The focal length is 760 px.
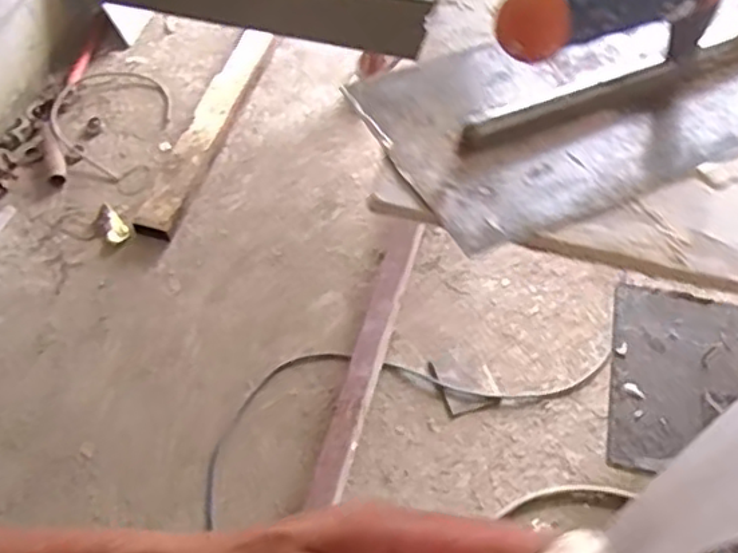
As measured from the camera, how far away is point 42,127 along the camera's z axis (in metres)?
2.147

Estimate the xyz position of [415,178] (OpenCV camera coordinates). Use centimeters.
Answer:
(2.1, -4.5, 34.9)

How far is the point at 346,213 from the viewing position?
78.32 inches

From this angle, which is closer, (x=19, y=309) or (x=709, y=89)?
(x=709, y=89)

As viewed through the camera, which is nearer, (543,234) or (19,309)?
(543,234)

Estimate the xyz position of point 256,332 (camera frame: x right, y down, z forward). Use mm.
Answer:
(-268, 130, 1788)

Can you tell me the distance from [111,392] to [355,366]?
0.563 meters

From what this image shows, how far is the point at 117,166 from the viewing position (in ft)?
6.848

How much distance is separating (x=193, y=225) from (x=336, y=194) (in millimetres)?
388

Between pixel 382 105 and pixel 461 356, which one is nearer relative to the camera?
pixel 382 105

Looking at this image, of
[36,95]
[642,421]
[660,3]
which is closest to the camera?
[660,3]

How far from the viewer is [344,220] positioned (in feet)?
6.511

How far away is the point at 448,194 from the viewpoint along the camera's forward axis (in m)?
0.345

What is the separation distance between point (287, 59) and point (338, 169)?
0.438 meters

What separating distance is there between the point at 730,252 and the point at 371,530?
7.61 inches

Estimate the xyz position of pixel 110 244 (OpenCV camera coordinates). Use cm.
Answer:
(-67.1, -8.5, 193.5)

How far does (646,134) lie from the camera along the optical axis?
38.9cm

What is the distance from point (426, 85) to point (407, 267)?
4.767 feet

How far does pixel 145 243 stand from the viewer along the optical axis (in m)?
1.939

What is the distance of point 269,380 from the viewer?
1.715 metres

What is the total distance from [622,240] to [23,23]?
2.141m

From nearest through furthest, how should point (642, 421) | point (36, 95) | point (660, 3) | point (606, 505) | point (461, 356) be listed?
point (660, 3)
point (642, 421)
point (606, 505)
point (461, 356)
point (36, 95)

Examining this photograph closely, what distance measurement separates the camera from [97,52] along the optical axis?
234.0 cm
